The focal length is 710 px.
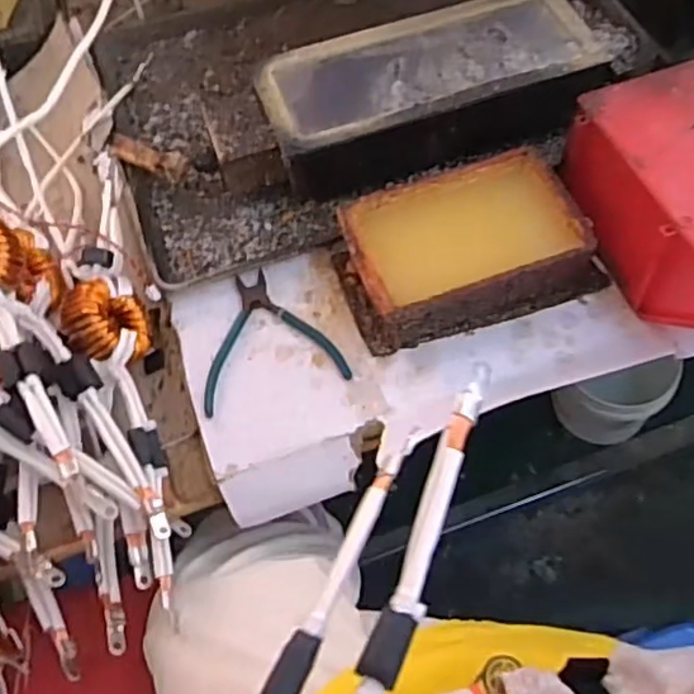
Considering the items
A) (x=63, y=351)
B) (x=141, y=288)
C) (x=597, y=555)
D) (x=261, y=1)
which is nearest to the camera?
(x=63, y=351)

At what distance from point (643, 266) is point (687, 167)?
0.292 ft

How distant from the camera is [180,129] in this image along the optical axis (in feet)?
2.644

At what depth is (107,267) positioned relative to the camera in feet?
2.131

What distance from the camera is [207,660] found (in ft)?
1.751

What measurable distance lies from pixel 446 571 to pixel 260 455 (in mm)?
877

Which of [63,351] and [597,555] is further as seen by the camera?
[597,555]

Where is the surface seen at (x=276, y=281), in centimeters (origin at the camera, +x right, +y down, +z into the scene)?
(-6.6, -6.3, 68.6)

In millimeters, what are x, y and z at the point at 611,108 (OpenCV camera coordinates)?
(235, -212, 607)

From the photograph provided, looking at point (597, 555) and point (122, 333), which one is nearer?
point (122, 333)

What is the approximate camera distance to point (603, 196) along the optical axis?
627 millimetres

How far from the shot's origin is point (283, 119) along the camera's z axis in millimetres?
671

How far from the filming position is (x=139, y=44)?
87.9 cm

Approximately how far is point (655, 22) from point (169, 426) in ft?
2.426

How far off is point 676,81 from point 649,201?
143mm

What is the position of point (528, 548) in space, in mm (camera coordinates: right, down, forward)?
(352, 388, 1353)

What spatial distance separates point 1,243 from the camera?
0.583 metres

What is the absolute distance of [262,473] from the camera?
1.978ft

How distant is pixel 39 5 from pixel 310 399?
645mm

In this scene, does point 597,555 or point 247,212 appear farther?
point 597,555

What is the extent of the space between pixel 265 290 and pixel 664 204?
1.194 ft

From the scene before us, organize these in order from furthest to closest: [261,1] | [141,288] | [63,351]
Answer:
[261,1]
[141,288]
[63,351]

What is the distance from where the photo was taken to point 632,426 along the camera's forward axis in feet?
4.385
